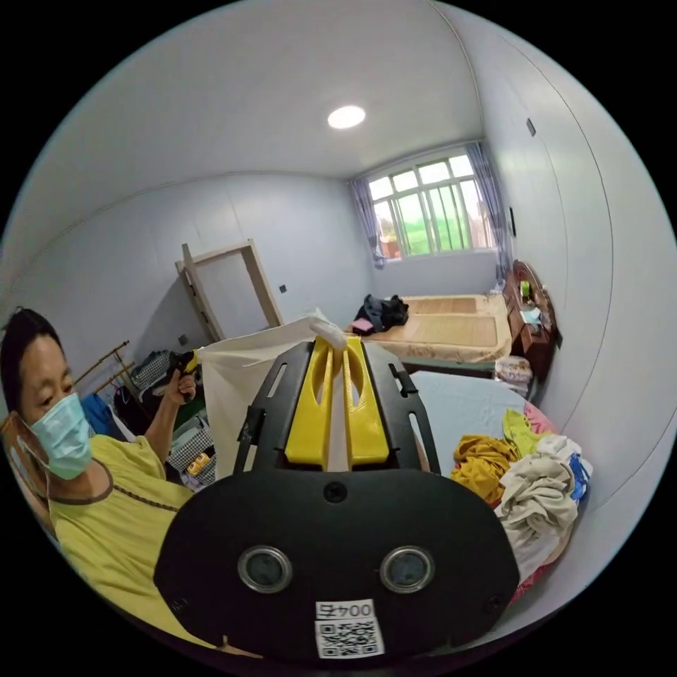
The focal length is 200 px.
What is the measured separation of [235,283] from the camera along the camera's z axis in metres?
2.38

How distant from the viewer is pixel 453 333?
2.09 metres

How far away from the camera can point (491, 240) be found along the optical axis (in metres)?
2.58

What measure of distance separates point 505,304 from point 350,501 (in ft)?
10.30

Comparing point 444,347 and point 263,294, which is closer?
point 444,347

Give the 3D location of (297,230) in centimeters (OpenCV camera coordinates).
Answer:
(-67.7, -179.4, 276.4)

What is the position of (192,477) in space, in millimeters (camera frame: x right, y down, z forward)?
(-1219, 1094, 1120)

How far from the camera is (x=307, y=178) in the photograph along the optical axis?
2.66 metres

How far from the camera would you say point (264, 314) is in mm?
2773

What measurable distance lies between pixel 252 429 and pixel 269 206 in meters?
3.21

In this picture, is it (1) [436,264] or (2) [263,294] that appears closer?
(2) [263,294]

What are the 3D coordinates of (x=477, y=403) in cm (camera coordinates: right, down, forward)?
(76.6, 33.0, 92.0)

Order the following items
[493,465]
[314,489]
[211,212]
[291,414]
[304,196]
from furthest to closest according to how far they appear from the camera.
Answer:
[304,196]
[211,212]
[493,465]
[291,414]
[314,489]

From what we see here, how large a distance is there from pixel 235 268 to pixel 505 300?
3.79 meters

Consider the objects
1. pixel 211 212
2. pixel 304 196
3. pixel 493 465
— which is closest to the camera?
pixel 493 465

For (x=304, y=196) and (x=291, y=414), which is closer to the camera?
(x=291, y=414)

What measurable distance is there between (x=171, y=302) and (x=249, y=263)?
44.61 inches

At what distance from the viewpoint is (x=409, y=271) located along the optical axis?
3694mm

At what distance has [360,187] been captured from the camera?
10.877 ft

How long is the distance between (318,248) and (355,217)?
134.3 cm

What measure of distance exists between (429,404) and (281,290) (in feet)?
8.14

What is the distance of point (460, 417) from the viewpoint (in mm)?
894

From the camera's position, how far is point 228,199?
6.273 feet
